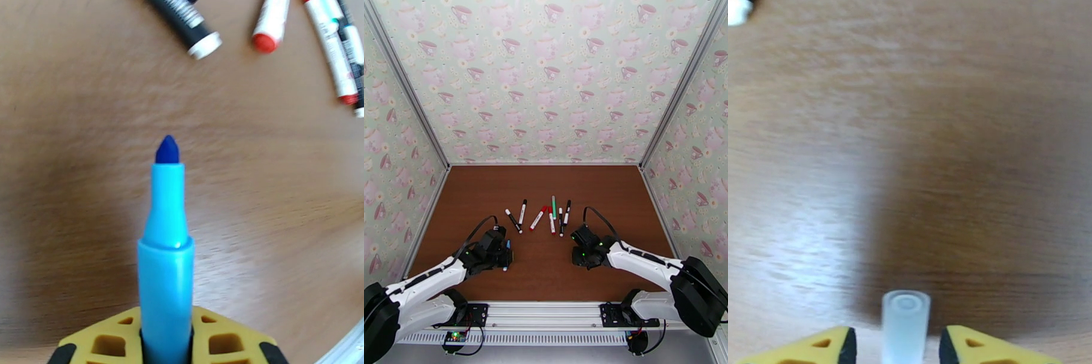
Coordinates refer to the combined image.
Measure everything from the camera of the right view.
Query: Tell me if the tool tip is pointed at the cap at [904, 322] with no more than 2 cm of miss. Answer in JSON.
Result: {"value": true}
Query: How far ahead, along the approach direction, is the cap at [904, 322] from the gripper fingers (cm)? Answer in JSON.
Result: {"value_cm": 1.2}
